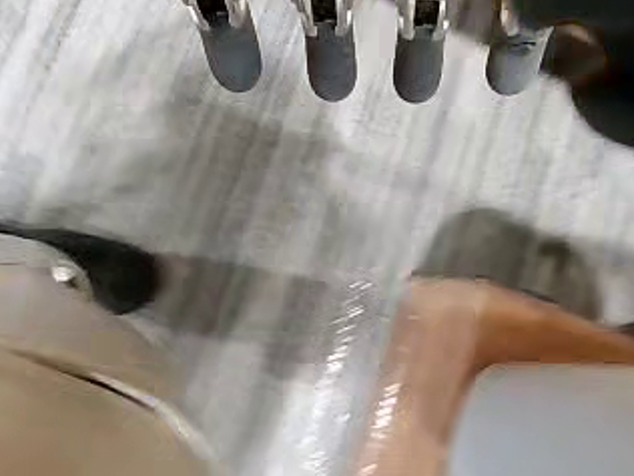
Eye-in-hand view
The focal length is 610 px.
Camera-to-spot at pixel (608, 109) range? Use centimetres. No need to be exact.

Roughly 7 centimetres.

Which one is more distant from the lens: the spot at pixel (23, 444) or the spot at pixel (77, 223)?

The spot at pixel (77, 223).

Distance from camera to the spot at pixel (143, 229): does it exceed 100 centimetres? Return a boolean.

False

